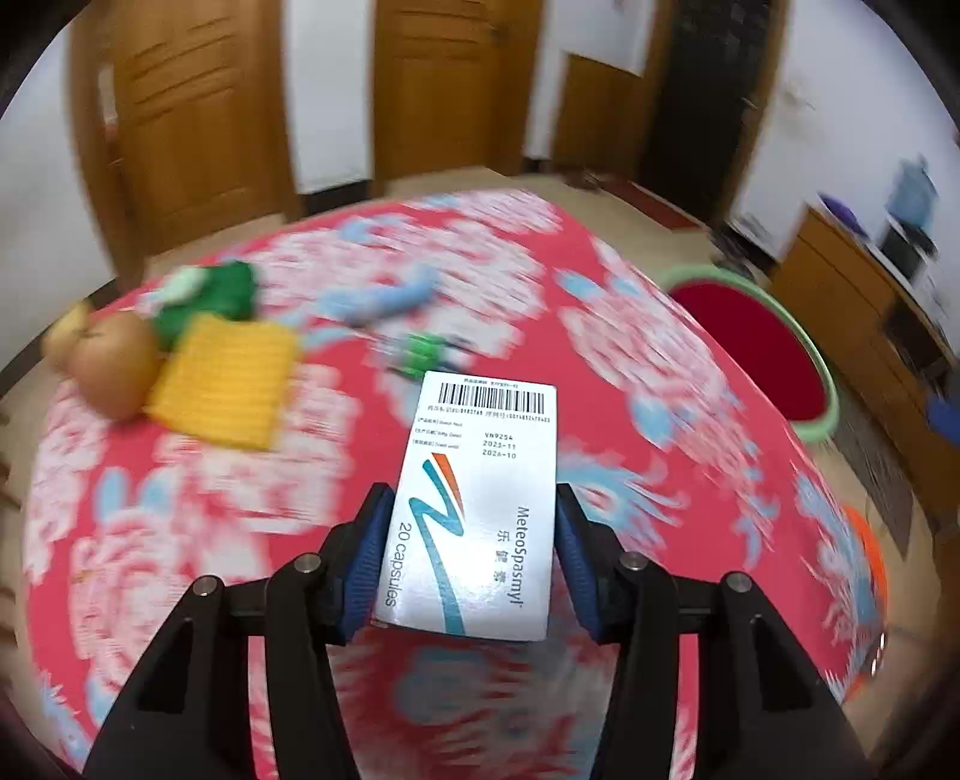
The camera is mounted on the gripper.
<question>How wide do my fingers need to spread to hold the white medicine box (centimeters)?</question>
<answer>That'd be about 4.7 centimeters.</answer>
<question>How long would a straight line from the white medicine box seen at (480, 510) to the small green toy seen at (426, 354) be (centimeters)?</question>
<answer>My estimate is 10.7 centimeters.</answer>
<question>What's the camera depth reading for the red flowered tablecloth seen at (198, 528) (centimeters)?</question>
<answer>Maybe 13.3 centimeters.</answer>
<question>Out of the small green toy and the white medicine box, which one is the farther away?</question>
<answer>I think the small green toy.</answer>
